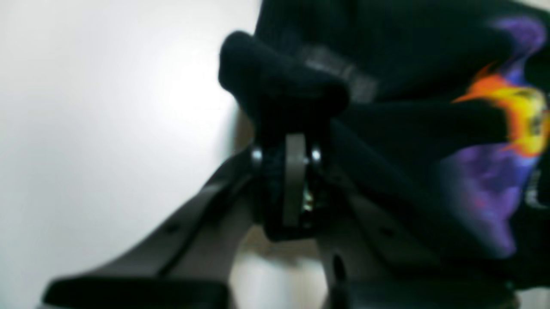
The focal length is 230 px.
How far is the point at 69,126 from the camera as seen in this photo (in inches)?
4.24

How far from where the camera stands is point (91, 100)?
0.367ft

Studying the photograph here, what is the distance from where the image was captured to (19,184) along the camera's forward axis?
99 mm

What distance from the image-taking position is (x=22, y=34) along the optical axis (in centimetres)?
10.9

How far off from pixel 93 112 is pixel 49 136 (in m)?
0.021

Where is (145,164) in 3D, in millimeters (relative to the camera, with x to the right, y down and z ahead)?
(-64, 3, 111)

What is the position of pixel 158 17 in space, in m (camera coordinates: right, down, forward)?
(-0.067, -0.077, 0.127)

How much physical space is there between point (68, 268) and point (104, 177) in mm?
40

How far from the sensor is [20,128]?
0.338 feet

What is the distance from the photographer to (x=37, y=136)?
0.104m

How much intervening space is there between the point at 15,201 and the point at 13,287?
35 mm

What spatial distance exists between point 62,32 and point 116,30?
0.95 inches

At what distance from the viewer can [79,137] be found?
107 mm

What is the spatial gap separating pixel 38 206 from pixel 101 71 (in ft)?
0.223

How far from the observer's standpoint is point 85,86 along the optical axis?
11.3cm

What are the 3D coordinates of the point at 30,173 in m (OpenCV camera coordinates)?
(-0.109, 0.007, 0.100)

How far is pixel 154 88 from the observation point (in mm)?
119

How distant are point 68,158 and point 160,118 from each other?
43 mm
